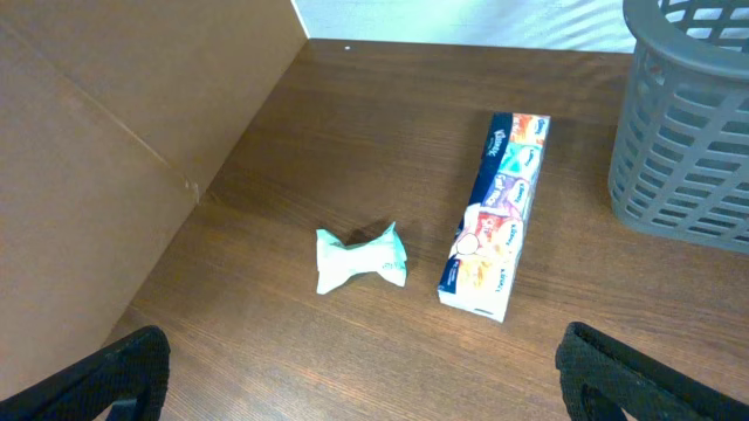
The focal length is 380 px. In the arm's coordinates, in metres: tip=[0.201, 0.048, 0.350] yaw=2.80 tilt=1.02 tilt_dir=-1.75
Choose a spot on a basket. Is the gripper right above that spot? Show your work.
Basket: pixel (680, 159)
Spot straight below the gripper: (460, 418)
Offset right in the image ≈ 0.201 m
Offset up in the image ≈ 0.172 m
Image right, in the arm's axes = (cos(yaw), sin(yaw)) = (cos(2.80), sin(2.80)) = (-0.942, 0.335)
Image up, in the arm's axes = (-sin(yaw), cos(yaw)) = (-0.335, -0.942)
Move = offset right * image right + offset up * image up = 0.201 * (-0.942, 0.335) + 0.172 * (-0.335, -0.942) = (-0.247, -0.095) m
New position = tip + move = (0.201, 0.048) + (-0.247, -0.095) = (-0.046, -0.047) m
Distance to move = sqrt((-0.247)^2 + (-0.095)^2) = 0.265 m
Lined up (within 0.02 m)? 0.265 >= 0.02, so no
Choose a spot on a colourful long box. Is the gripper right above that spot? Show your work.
Colourful long box: pixel (474, 288)
Spot straight below the gripper: (460, 418)
Offset right in the image ≈ 0.030 m
Offset up in the image ≈ 0.120 m
Image right, in the arm's axes = (cos(yaw), sin(yaw)) = (cos(2.80), sin(2.80)) = (-0.942, 0.335)
Image up, in the arm's axes = (-sin(yaw), cos(yaw)) = (-0.335, -0.942)
Move = offset right * image right + offset up * image up = 0.030 * (-0.942, 0.335) + 0.120 * (-0.335, -0.942) = (-0.068, -0.103) m
New position = tip + move = (0.201, 0.048) + (-0.068, -0.103) = (0.133, -0.055) m
Distance to move = sqrt((-0.068)^2 + (-0.103)^2) = 0.123 m
Lined up (within 0.02 m)? 0.123 >= 0.02, so no
